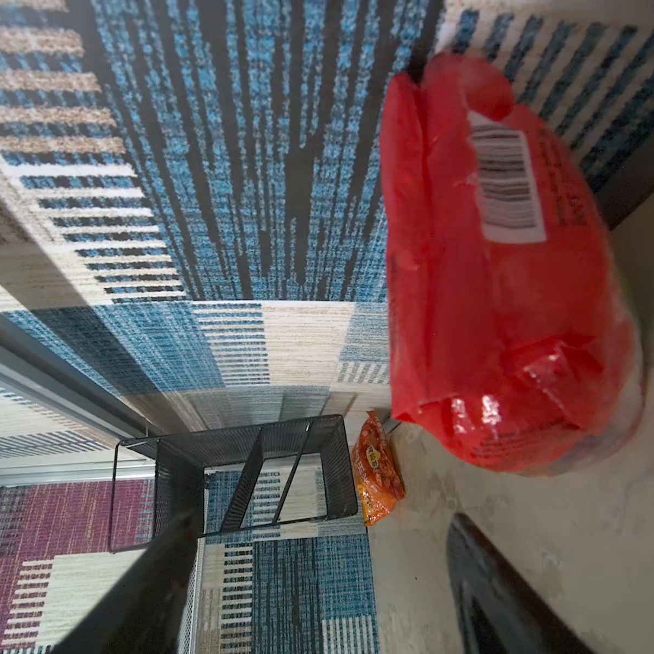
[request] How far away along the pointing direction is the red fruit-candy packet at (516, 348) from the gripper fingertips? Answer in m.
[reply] It's 0.023 meters.
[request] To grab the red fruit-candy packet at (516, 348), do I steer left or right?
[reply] My answer: right.
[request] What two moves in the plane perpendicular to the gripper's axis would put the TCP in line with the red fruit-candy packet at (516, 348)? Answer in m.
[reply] You'd move 0.054 meters to the right and 0.038 meters up.
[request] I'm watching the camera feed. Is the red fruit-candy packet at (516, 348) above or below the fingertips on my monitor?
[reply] In the image, the red fruit-candy packet at (516, 348) is above the fingertips.
